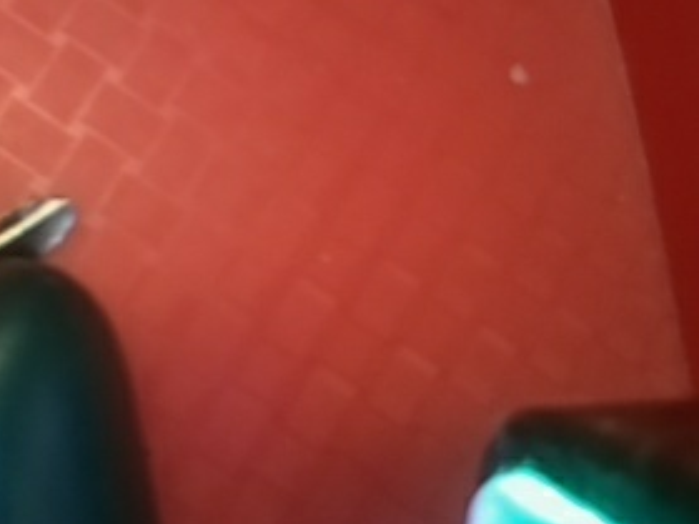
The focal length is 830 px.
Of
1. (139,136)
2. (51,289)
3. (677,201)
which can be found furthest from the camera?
(677,201)

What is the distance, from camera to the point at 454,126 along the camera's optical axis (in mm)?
115

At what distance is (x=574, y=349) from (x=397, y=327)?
0.03m

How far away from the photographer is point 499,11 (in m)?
0.12

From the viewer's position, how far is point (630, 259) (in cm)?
12.4

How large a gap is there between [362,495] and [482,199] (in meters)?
0.04

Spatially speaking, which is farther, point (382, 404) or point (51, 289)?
point (382, 404)

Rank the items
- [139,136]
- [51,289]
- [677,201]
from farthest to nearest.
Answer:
[677,201], [139,136], [51,289]

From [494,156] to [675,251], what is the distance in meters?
0.03

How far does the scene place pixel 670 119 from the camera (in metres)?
0.12

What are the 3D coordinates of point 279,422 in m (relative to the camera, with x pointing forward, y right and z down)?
(0.106, -0.009, 0.020)

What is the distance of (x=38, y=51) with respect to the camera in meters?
0.10

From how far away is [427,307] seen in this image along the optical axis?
0.11 meters

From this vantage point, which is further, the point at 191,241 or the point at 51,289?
the point at 191,241

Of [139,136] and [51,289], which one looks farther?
[139,136]

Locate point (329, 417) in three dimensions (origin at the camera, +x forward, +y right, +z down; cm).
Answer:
(10.8, -0.2, 2.0)

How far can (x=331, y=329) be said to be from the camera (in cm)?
10.8

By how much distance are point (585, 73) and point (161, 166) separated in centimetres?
6.1

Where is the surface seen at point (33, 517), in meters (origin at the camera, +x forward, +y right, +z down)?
(0.075, -0.029, 0.025)

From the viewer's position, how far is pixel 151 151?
10.0 centimetres

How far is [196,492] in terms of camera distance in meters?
0.10
